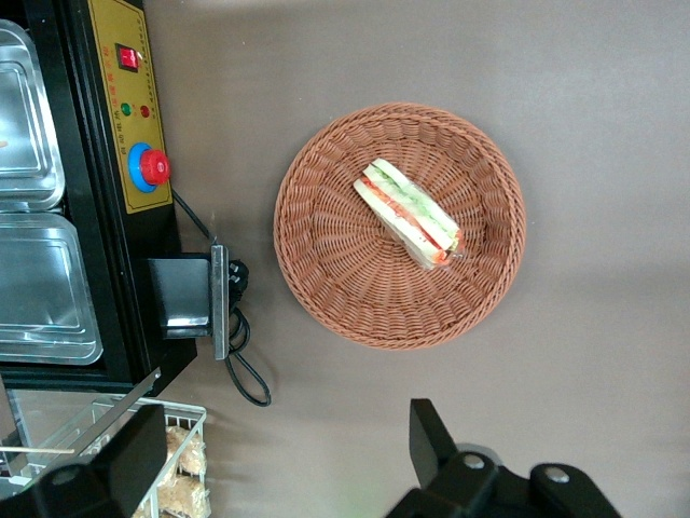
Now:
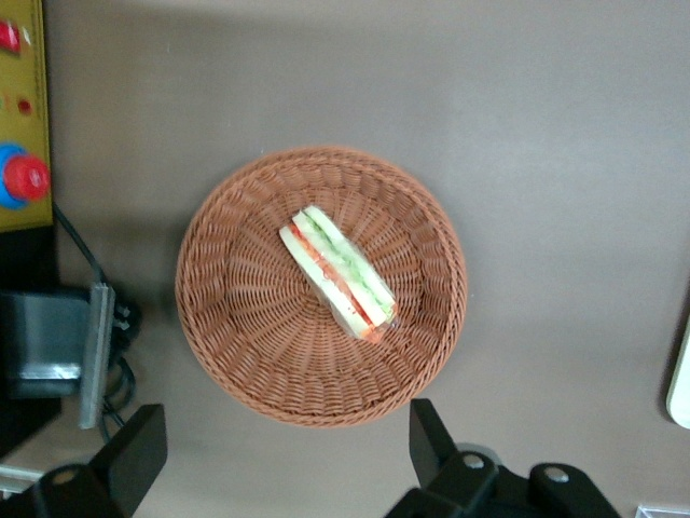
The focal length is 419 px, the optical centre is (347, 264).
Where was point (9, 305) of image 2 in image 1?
[153, 269]
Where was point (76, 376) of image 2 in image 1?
[205, 322]
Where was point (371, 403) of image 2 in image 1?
[447, 325]
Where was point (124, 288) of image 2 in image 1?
[232, 250]
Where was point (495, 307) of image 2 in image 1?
[556, 230]
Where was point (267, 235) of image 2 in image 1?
[343, 189]
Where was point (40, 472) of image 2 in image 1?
[187, 403]
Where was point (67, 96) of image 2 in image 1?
[170, 97]
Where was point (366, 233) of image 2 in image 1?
[428, 176]
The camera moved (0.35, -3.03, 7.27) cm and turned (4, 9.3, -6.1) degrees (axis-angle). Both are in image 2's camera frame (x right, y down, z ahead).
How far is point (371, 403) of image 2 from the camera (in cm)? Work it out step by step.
Same point in image 1: (447, 325)
Lens distortion: small
With the camera's turn undone = (447, 325) rotated by (-4, -9.3, 6.1) degrees = (370, 360)
Disparity in y = 360 − 403 = -43 px
Pixels from centre = 360 − 264 = 96 px
Depth = (focal length × move down − pixels from centre × move ahead) / disparity = (419 × (-3.03) − 96 × 7.27) / (-43) = (-1269.57 − 697.92) / (-43) = -1967.49 / (-43) = 45.8 cm
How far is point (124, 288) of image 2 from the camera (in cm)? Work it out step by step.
Same point in image 1: (232, 250)
Lens distortion: small
With the camera's turn undone = (232, 250) rotated by (-4, -9.3, 6.1) degrees = (156, 263)
Disparity in x = 156 − 124 = 32 px
Pixels from centre = 156 − 347 = -191 px
Depth = (focal length × move right − pixels from centre × move ahead) / disparity = (419 × 0.35 − (-191) × 7.27) / 32 = (146.65 − (-1388.57)) / 32 = 1535.22 / 32 = 48.0 cm
